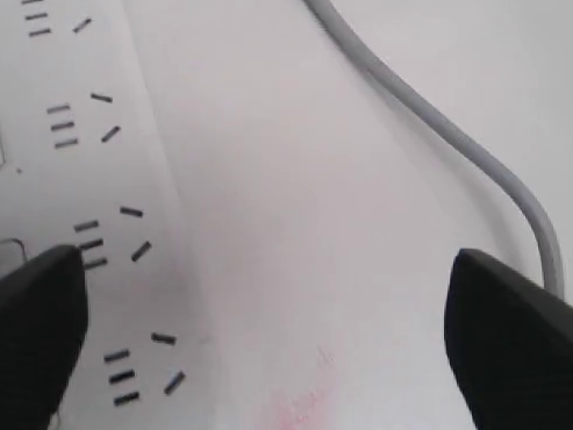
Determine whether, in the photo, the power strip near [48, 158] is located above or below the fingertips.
above
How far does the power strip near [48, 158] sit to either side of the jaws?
7.2 centimetres left
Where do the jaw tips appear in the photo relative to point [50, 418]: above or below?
above
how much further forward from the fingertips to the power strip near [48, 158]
8.1 centimetres
